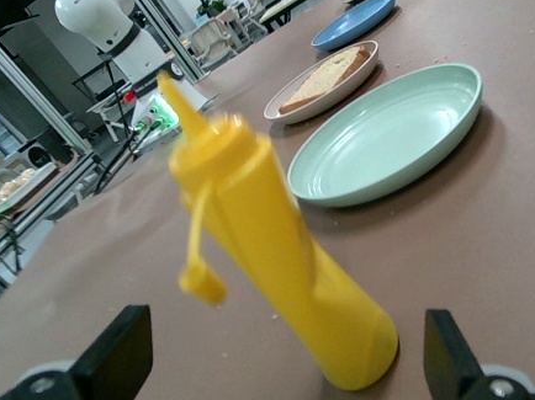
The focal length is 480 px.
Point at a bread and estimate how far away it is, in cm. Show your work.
Position in the image: (351, 58)
Endpoints: (280, 112), (364, 47)
Apparent span = sqrt((364 - 280)^2 + (112 - 47)^2) = 106 px
Physical span ≈ 15.9 cm
Depth = focal length * physical span / apparent span = 480 * 15.9 / 106 = 72.0 cm
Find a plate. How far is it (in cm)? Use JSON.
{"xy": [398, 131], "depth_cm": 46.3}
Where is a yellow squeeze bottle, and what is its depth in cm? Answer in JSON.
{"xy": [226, 169], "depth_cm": 19.2}
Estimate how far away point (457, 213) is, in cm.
31.6
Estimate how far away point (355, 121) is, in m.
0.526
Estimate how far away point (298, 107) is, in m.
0.698
